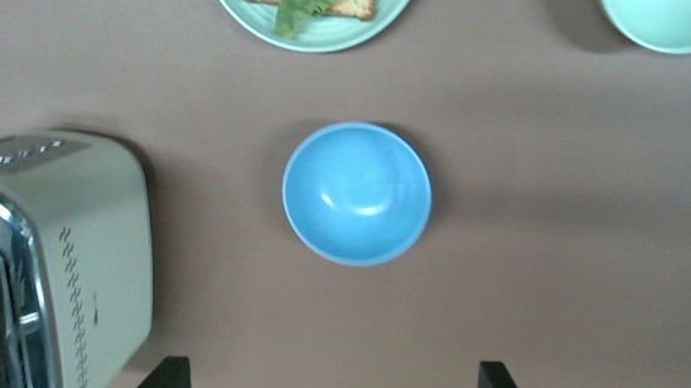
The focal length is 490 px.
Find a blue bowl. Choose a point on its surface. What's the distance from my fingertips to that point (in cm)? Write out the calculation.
Where the fingertips would meet: pixel (335, 387), depth ~ 16.4 cm
Blue bowl: pixel (357, 190), depth ~ 48.4 cm
Forward = object depth - fingertip depth = 48.4 - 16.4 = 32.0 cm
Right of the fingertips ~ 0.2 cm
Down from the fingertips ~ -7.4 cm
Straight-line distance = sqrt(forward**2 + right**2 + down**2) = sqrt(32.0**2 + 0.2**2 + (-7.4)**2) = 32.8 cm
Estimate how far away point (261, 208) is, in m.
0.513
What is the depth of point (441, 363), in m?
0.556
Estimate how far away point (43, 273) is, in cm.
35.4
